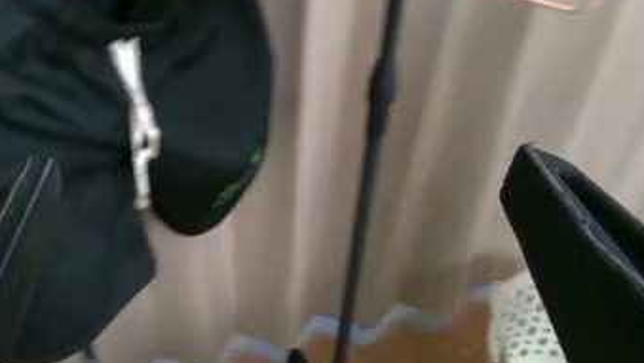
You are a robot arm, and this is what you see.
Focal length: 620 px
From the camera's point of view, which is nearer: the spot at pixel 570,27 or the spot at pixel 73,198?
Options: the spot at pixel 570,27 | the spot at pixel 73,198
the spot at pixel 73,198
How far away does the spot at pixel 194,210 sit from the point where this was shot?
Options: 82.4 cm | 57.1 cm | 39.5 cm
82.4 cm
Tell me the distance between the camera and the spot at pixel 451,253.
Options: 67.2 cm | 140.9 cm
140.9 cm
